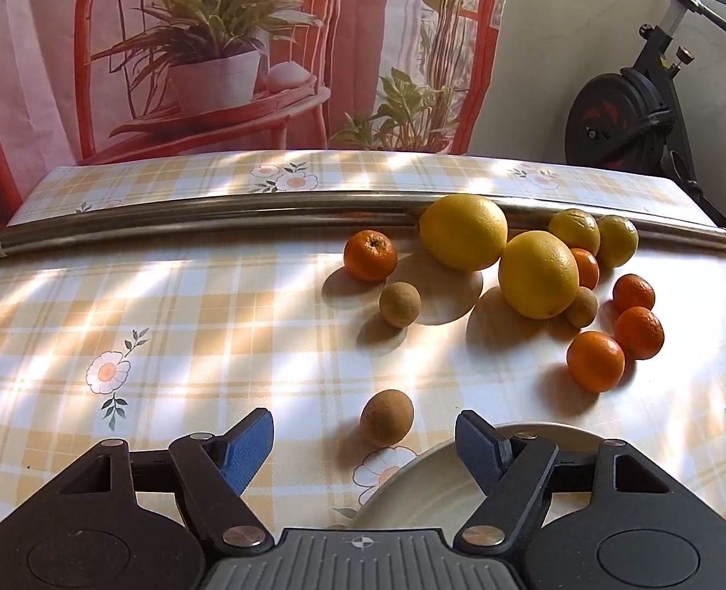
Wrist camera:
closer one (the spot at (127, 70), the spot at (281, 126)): The spot at (127, 70)
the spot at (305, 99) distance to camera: 25 inches
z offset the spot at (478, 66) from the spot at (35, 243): 22 inches
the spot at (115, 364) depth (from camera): 8 inches
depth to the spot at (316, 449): 7 inches
